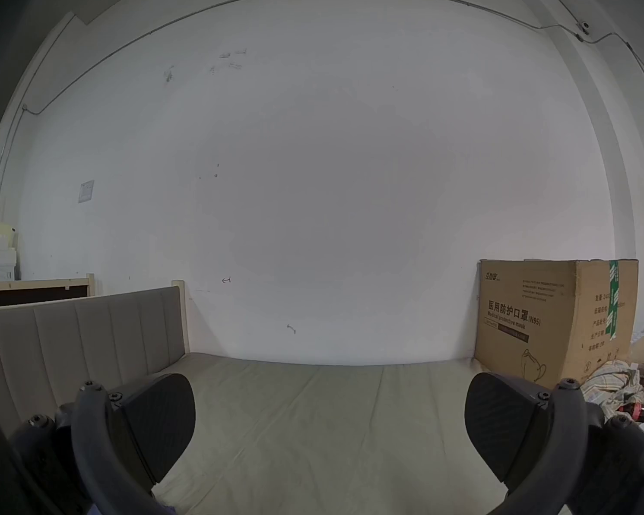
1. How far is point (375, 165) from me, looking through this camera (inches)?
43.5
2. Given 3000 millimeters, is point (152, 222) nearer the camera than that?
yes
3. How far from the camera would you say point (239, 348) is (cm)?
114.8
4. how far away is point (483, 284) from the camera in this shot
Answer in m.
1.010
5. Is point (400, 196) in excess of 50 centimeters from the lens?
yes
